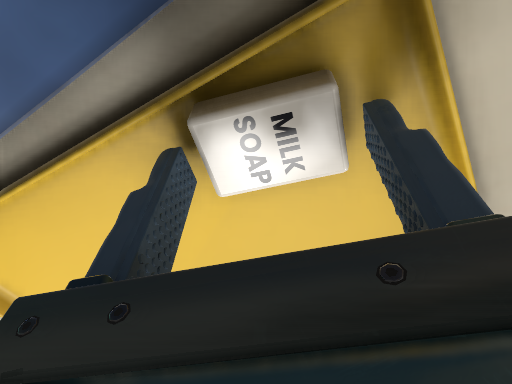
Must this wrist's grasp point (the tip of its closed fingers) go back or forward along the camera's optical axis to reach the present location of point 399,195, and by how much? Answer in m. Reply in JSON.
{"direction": "back", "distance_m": 0.050}

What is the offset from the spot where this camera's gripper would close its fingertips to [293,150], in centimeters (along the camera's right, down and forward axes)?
(0.8, 0.3, -0.4)

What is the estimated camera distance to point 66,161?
161 mm

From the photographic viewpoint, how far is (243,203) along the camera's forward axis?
7.52 inches

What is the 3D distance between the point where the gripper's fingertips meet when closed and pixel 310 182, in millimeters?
40

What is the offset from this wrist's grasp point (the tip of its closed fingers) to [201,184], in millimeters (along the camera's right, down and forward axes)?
(-36, 16, 33)

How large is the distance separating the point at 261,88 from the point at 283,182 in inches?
1.65

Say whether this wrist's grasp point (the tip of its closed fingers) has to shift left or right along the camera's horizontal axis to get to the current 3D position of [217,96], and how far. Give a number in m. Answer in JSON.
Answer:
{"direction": "left", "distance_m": 0.024}

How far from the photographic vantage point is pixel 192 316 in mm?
62

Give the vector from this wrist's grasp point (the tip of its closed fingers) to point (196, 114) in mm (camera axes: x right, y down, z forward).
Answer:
(-32, -11, -9)

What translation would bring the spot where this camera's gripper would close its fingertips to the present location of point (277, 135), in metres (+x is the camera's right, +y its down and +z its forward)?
(0.001, -0.003, -0.008)

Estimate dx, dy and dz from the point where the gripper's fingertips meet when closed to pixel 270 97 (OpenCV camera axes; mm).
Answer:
(-2, -17, -15)

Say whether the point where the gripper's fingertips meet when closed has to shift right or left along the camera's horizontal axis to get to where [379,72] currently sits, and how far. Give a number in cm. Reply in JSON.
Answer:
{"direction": "right", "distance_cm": 4.4}

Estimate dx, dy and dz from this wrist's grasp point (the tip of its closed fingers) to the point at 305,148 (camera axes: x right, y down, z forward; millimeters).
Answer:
(13, 2, -5)

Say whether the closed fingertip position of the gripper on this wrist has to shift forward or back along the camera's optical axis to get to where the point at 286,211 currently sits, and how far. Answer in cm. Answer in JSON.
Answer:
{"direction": "forward", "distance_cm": 4.2}

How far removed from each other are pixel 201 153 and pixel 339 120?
59 mm

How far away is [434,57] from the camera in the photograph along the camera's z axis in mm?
131

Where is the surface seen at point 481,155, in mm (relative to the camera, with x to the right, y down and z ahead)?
(112, -18, 173)

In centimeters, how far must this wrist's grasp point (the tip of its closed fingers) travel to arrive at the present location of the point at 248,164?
1.3

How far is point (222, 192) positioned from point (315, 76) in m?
0.065
